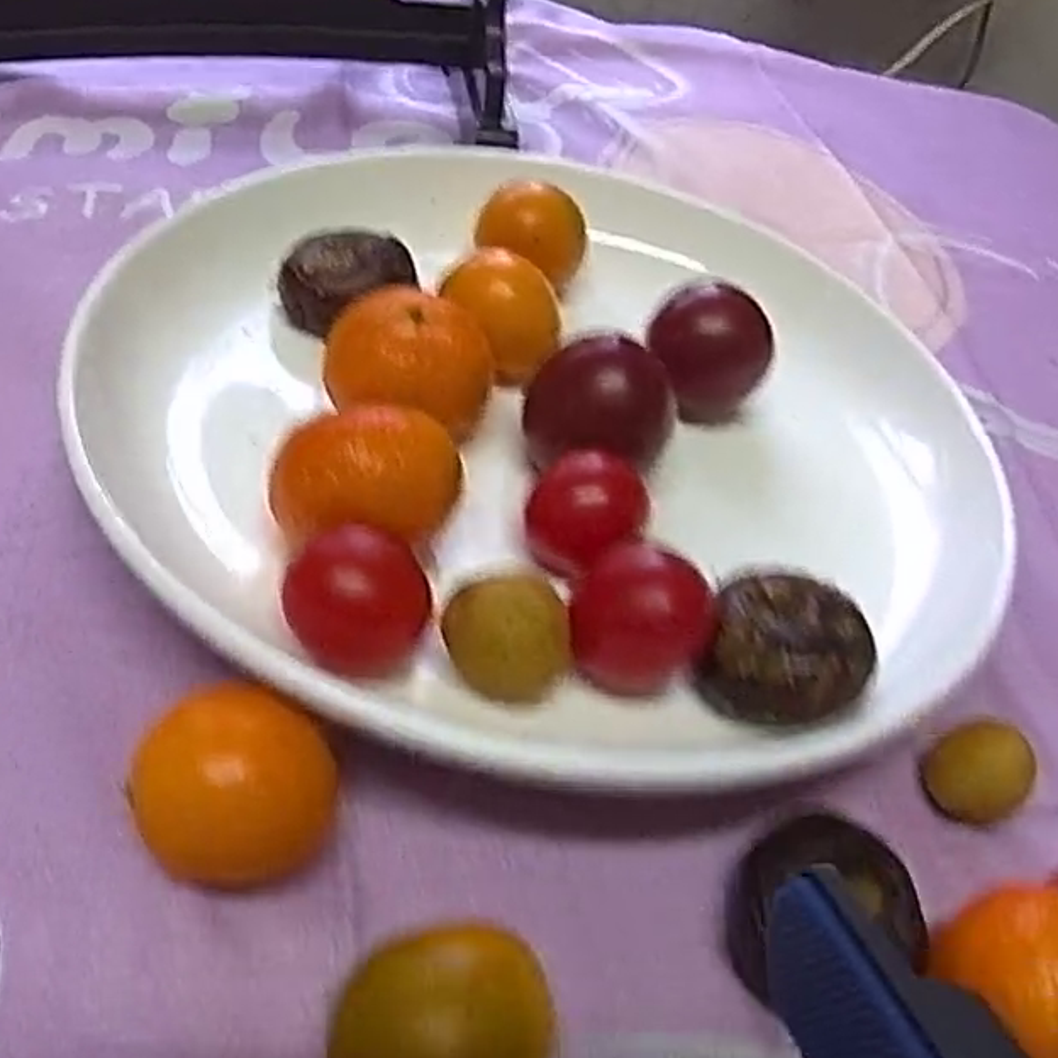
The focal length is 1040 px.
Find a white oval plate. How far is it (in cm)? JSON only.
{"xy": [862, 477], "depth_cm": 28.4}
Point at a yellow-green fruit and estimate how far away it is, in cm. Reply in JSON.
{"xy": [446, 1021], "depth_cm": 15.2}
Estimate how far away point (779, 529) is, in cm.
26.9
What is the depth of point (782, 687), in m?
0.203
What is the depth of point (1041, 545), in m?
0.282
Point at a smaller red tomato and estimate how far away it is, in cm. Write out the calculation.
Pixel: (353, 592)
Edges: (304, 546), (409, 652)
Span in the image = √((409 − 304)² + (652 − 546)²) = 149 px
True span ≈ 3.0 cm
Depth = focal length × true span ÷ span in the image = 1040 × 3.0 ÷ 149 = 20.9 cm
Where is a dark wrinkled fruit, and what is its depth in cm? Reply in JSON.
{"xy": [796, 645], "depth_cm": 20.8}
